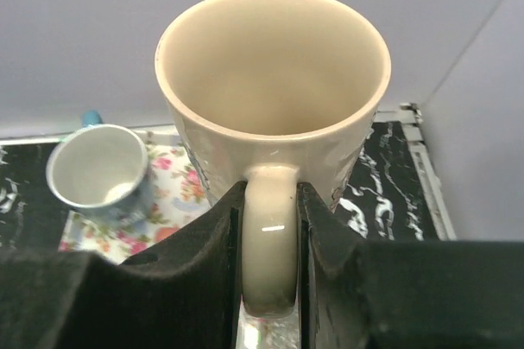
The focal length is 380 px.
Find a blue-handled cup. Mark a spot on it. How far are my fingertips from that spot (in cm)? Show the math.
Where the fingertips would meet: at (270, 190), depth ≈ 14.9 cm
Blue-handled cup: at (97, 175), depth ≈ 38.2 cm
Forward = object depth − fingertip depth = 38.2 − 14.9 = 23.3 cm
Right of the fingertips ≈ -19.0 cm
Down from the fingertips ≈ 1.3 cm
Straight-line distance = √(forward² + right² + down²) = √(23.3² + (-19.0)² + 1.3²) = 30.1 cm
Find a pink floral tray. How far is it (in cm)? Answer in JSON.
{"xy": [181, 204], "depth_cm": 42.3}
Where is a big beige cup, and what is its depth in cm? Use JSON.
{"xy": [273, 66], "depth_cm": 17.7}
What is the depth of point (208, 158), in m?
0.134
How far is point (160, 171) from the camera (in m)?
0.439
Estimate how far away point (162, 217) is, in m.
0.412
